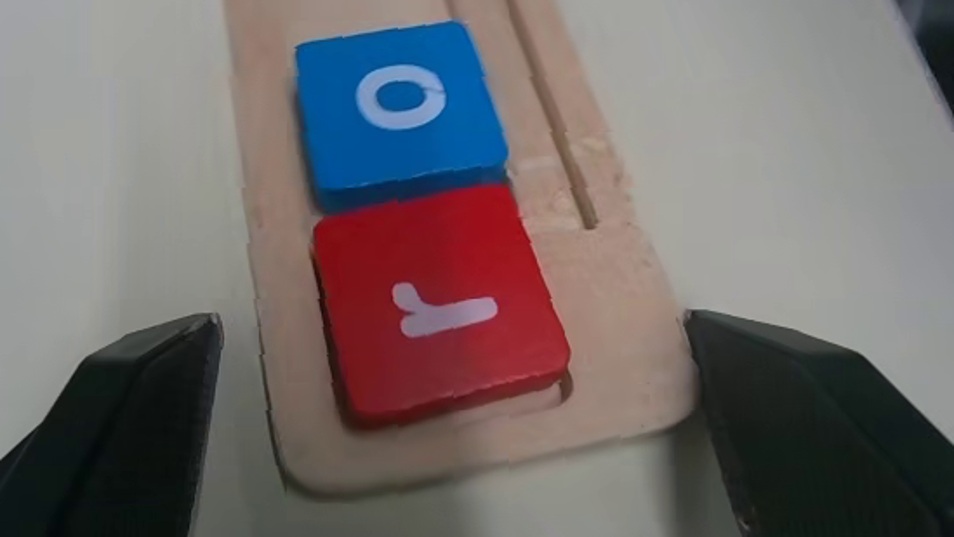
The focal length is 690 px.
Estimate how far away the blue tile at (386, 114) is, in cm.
10.0
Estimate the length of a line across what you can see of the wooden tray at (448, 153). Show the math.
Real size ~ 6.1 cm
Edges: (246, 178), (607, 135)
Size in pixels = sqrt((607 - 246)**2 + (178 - 135)**2) = 364 px
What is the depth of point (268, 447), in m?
0.098
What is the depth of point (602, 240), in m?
0.110
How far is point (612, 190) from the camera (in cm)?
11.3
